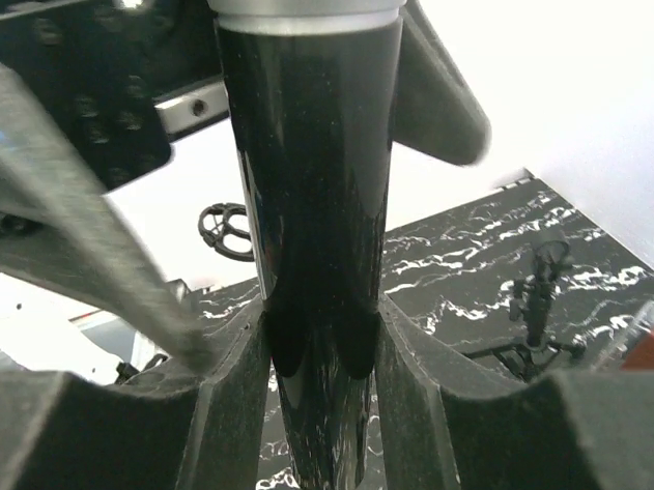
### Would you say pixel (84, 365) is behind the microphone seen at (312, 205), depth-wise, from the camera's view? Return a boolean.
true

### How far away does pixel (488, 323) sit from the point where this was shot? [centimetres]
58.8 cm

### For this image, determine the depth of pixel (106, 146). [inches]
4.6 in

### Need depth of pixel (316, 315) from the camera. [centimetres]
10.8 cm

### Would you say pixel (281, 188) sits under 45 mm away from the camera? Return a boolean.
false

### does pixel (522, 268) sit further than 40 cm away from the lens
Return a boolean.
true

